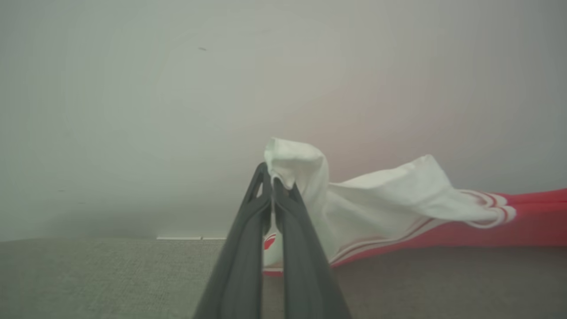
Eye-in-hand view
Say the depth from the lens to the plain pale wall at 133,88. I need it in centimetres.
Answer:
Approximately 29.4 cm.
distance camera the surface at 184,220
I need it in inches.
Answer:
Around 15.3 in.
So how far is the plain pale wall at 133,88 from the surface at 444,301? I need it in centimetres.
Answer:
Estimated: 43.3 cm.
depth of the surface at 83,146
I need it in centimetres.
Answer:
Roughly 33.7 cm.
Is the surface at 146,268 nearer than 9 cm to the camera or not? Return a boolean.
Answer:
False
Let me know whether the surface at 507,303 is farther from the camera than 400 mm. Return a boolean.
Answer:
False
